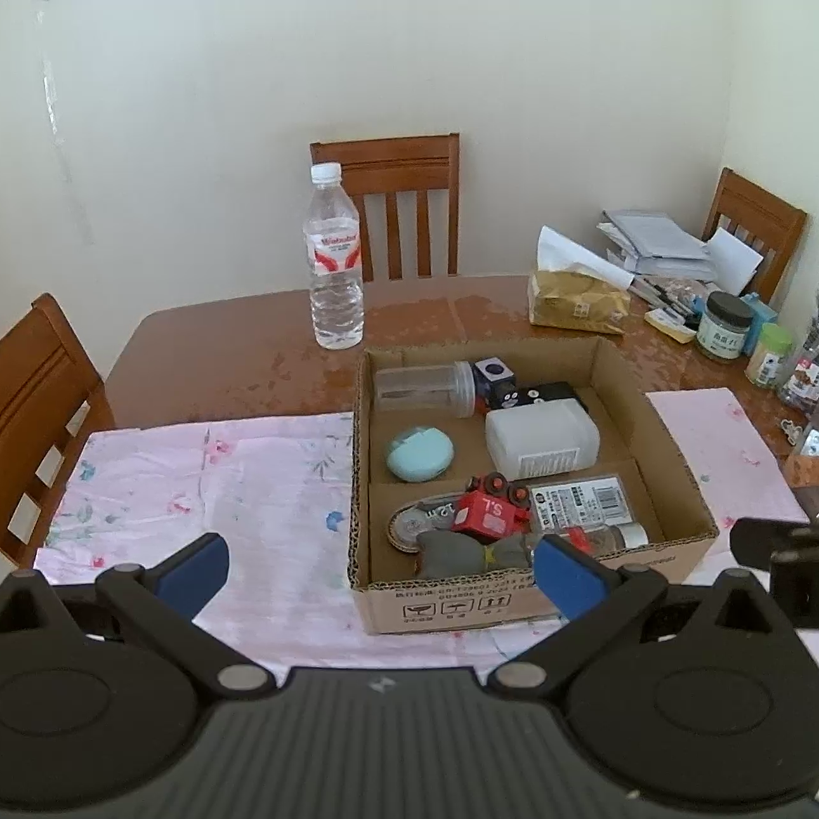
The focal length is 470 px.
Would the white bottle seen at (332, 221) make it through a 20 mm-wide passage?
no
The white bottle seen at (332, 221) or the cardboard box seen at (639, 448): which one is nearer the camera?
cardboard box
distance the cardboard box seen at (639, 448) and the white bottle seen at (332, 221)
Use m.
0.381
